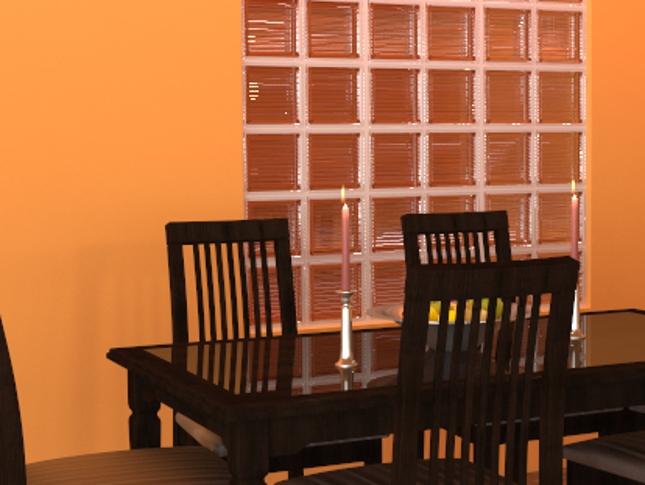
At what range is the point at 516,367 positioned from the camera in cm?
207

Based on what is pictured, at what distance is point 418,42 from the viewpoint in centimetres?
380

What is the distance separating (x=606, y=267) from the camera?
4.08m

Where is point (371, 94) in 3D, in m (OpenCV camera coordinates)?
(0.13, -0.40, 3.75)

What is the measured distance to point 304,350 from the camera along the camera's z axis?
2662mm

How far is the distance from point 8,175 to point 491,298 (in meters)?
1.70

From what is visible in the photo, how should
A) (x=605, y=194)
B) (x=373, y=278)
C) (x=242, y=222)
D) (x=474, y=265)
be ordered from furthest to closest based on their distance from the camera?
(x=605, y=194)
(x=373, y=278)
(x=242, y=222)
(x=474, y=265)

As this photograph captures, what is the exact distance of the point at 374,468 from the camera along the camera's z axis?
2.37m

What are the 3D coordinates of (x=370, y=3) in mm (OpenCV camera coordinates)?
(130, -646, 3733)

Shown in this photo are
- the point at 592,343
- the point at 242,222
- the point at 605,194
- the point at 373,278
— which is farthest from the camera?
the point at 605,194

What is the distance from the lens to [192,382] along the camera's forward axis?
7.64 feet

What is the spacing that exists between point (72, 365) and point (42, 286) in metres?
0.21

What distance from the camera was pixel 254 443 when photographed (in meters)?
2.15

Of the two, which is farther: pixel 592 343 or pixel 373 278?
pixel 373 278

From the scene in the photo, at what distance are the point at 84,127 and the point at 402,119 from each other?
88 centimetres

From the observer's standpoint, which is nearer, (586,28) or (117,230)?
(117,230)

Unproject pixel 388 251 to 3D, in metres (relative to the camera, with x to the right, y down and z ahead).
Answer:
(0.18, 0.03, 3.80)

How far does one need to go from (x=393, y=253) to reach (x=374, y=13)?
66 cm

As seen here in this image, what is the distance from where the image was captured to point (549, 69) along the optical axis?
13.0 feet

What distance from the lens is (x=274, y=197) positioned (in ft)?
12.0

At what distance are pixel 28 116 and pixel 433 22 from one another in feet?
3.77

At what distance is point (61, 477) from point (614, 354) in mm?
1013

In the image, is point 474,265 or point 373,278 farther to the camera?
point 373,278
